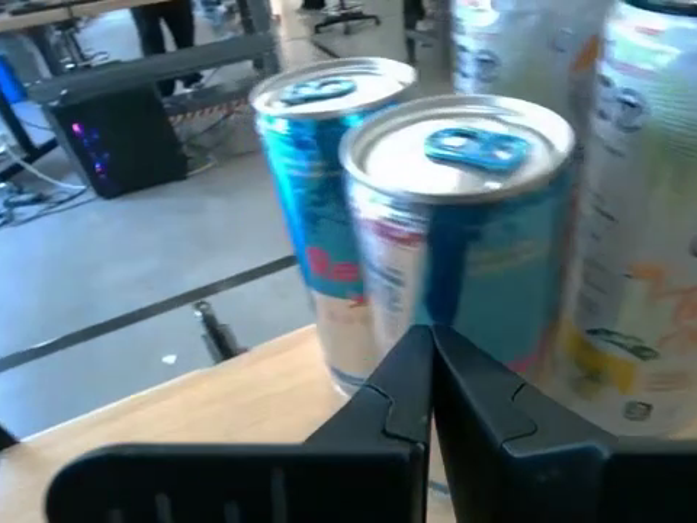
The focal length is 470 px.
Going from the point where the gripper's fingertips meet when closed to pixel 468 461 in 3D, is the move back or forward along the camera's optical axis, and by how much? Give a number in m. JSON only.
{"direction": "back", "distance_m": 0.035}

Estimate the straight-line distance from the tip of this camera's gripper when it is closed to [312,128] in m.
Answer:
0.071

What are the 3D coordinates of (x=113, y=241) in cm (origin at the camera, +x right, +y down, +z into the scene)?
(-106.4, -8.9, 224.1)

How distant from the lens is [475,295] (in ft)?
0.344

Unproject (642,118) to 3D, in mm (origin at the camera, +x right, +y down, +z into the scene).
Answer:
(71, -35, 108)

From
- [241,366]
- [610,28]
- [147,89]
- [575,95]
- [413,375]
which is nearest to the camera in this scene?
[413,375]

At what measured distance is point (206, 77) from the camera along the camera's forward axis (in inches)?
124.01

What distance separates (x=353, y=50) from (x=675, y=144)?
14.217 feet

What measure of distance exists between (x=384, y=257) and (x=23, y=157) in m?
3.453

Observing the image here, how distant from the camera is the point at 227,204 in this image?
7.725 feet

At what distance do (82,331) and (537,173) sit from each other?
6.426 ft

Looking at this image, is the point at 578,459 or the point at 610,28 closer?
the point at 578,459

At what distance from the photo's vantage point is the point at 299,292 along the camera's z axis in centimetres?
173.3

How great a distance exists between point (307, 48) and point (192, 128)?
1759 millimetres

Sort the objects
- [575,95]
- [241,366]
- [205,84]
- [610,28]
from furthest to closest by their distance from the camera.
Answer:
1. [205,84]
2. [241,366]
3. [575,95]
4. [610,28]

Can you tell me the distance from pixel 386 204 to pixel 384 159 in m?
0.016

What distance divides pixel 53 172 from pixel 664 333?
3358 millimetres

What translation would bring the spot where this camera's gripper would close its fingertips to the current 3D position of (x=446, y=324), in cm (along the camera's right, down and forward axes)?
(0.3, -0.6, -0.3)

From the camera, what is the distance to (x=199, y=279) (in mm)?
1896

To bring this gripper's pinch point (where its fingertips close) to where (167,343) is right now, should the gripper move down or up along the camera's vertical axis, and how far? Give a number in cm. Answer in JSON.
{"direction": "down", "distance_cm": 25.7}

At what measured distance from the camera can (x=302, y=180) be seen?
0.147m

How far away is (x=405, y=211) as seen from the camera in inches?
3.89

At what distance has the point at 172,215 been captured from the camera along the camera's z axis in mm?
2346

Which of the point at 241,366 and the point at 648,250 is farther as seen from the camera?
the point at 241,366

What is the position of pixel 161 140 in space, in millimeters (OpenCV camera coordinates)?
(-972, -636, 2560)

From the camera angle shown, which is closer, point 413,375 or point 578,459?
point 578,459

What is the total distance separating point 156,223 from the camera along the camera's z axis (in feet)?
7.600
